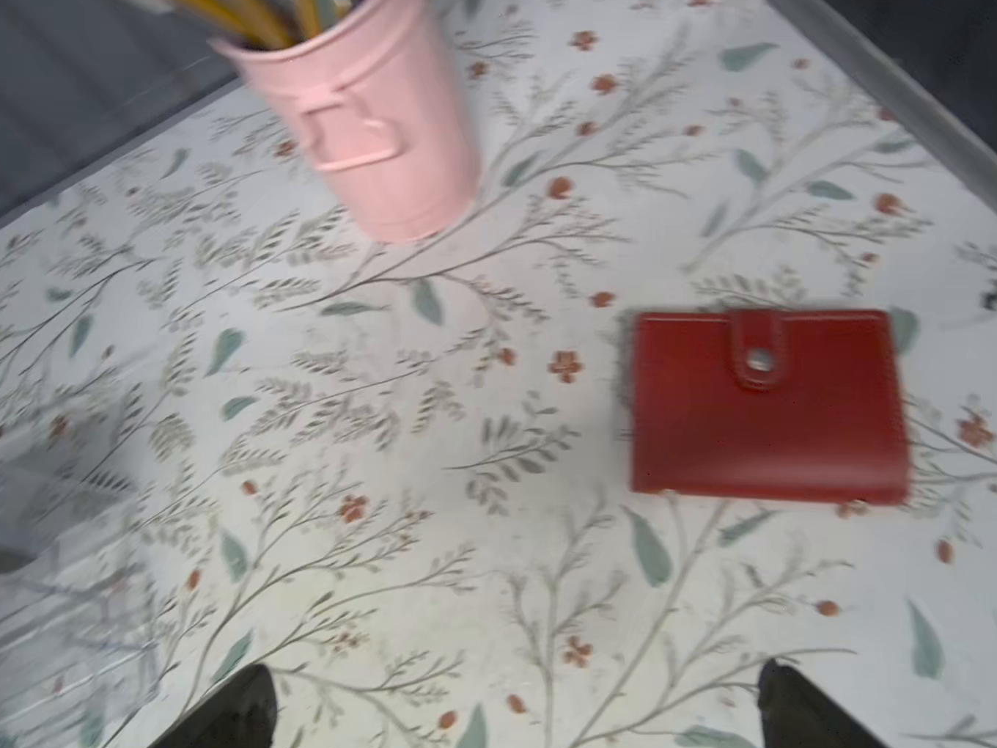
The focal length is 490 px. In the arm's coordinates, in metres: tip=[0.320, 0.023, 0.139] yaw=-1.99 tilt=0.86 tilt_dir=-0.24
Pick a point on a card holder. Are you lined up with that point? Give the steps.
Card holder: at (768, 405)
Spot straight below the gripper: (578, 653)
Gap right in the image: about 0.086 m
Gap up in the image: about 0.090 m
Image right, in the arm's axes = (cos(yaw), sin(yaw)) = (cos(-1.99), sin(-1.99)) = (-0.407, -0.913)
Image up, in the arm's axes = (-sin(yaw), cos(yaw)) = (0.913, -0.407)
Move = gap right * image right + gap up * image up = 0.086 * (-0.407, -0.913) + 0.090 * (0.913, -0.407) = (0.047, -0.115) m
New position = tip + move = (0.320, 0.023) + (0.047, -0.115) = (0.367, -0.092) m
Length of the move = sqrt(0.047^2 + (-0.115)^2) = 0.124 m
Lined up (within 0.02 m)? 0.124 >= 0.02, so no
